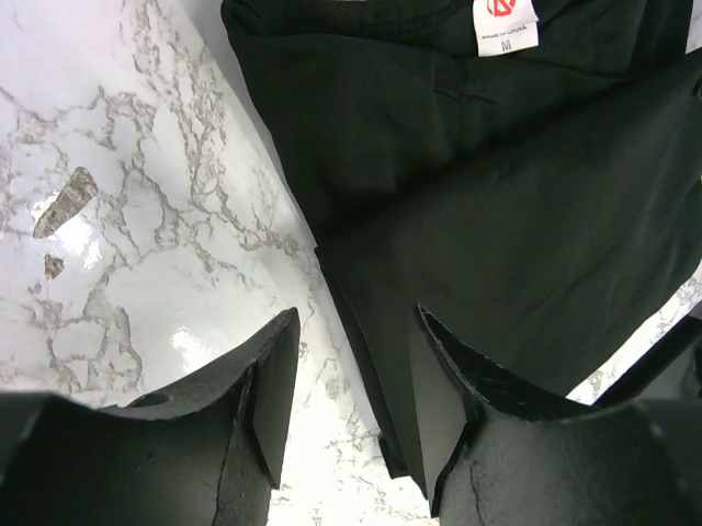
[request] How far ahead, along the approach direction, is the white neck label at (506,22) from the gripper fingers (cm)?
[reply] Roughly 11.7 cm ahead of the tips.
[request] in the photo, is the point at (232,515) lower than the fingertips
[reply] Yes.
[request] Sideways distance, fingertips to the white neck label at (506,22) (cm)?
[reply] About 6.6 cm to the right, I think.
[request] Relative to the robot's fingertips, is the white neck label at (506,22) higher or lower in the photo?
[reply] In the photo, the white neck label at (506,22) appears higher than the robot's fingertips.
